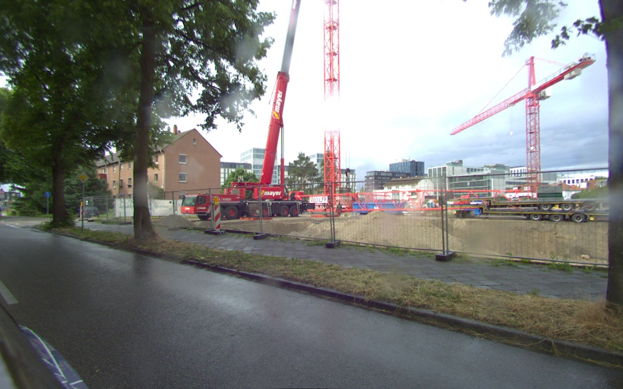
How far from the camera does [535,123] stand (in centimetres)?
7720

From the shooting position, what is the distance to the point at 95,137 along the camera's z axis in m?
19.9

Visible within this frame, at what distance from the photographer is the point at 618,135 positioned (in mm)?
3532

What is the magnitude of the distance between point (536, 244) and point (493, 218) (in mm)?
6317

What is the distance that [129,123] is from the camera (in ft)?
66.2

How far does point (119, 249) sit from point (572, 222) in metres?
31.9

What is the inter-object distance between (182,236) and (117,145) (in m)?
10.8

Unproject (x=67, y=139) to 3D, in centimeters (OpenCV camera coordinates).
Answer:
(-1398, -305, 1894)

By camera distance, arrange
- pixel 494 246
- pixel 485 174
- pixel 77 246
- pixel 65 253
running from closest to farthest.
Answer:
pixel 485 174, pixel 65 253, pixel 77 246, pixel 494 246

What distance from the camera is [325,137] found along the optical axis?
187 feet

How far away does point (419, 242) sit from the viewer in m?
21.1

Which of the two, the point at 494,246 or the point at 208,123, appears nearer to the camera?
the point at 208,123

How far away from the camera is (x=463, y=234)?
28.6m

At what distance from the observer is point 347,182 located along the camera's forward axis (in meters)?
9.61

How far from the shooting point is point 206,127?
1317 centimetres

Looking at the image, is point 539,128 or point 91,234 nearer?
point 91,234

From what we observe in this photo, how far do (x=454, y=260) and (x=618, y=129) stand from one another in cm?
1848

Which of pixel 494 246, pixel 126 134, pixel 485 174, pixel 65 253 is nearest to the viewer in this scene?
pixel 485 174

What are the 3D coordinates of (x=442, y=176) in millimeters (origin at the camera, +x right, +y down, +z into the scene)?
(3282, -407, 7832)

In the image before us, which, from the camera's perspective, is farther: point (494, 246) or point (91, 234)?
point (494, 246)

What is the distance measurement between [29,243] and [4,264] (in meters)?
5.67

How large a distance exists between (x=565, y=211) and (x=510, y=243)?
5319 mm

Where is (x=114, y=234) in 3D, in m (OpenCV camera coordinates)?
(-9.16, 1.90, 15.43)
